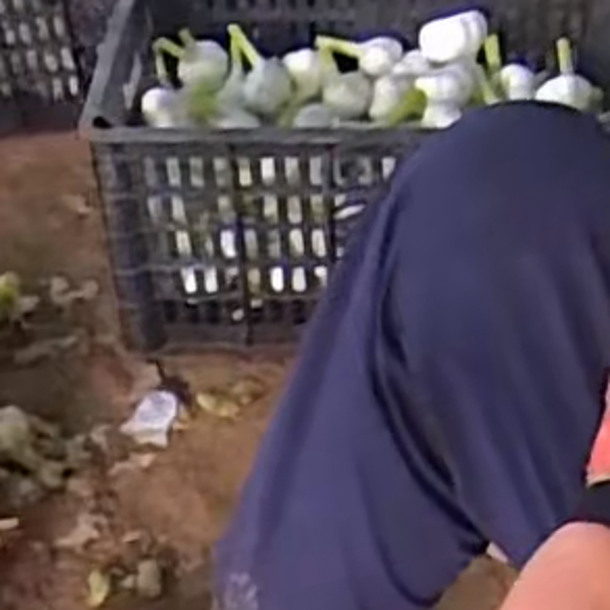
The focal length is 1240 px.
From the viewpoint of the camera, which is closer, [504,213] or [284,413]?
[504,213]

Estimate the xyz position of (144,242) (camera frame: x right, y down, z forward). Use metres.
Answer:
(-0.131, -0.051, 1.019)

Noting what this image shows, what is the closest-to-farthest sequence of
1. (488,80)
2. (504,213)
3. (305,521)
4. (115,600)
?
(504,213) → (305,521) → (115,600) → (488,80)

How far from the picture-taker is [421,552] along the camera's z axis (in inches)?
25.76

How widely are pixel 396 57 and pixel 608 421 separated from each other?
795mm

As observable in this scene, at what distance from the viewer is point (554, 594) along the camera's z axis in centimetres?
37.7

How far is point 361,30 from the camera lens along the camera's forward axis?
1.199 meters

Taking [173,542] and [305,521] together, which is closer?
[305,521]

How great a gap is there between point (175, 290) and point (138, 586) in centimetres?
25.9

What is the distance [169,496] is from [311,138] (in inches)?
11.91

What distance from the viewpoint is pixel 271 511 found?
639 millimetres

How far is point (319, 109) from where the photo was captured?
1141mm

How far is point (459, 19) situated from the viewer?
116.7 cm

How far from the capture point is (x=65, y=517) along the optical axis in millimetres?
989

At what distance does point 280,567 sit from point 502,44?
0.681m

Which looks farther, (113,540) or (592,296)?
(113,540)

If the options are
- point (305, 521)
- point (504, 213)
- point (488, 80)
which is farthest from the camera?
point (488, 80)

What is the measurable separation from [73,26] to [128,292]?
0.433m

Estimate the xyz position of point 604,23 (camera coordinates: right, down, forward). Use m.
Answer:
(0.261, -0.243, 1.133)

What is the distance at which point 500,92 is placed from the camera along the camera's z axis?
114.1 centimetres

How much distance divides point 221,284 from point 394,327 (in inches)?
18.64

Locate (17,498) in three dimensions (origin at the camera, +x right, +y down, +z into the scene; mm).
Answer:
(-240, 161, 1017)

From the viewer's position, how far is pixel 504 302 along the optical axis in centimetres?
57.3
